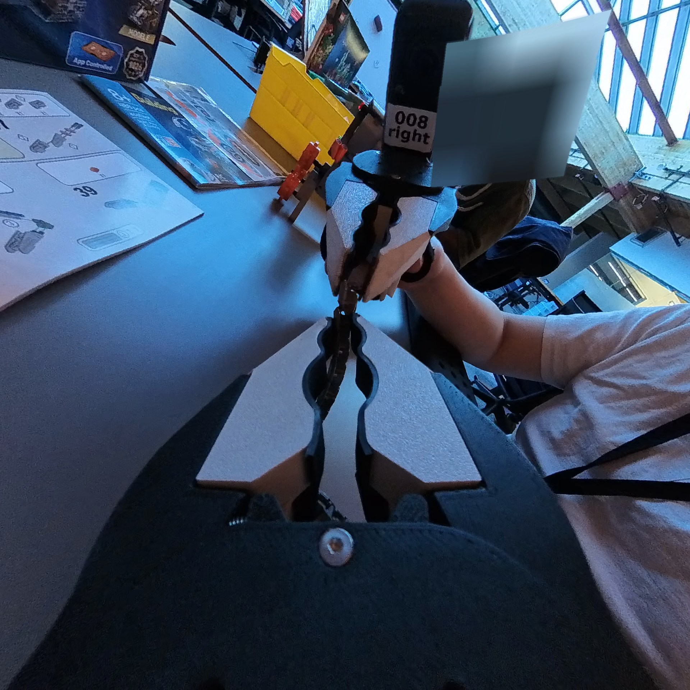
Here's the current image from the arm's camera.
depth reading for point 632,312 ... 36.0 cm.
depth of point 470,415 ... 8.0 cm.
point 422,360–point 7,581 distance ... 32.1 cm.
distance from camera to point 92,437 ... 11.7 cm.
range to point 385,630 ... 4.1 cm.
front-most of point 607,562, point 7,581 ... Point 7,581.
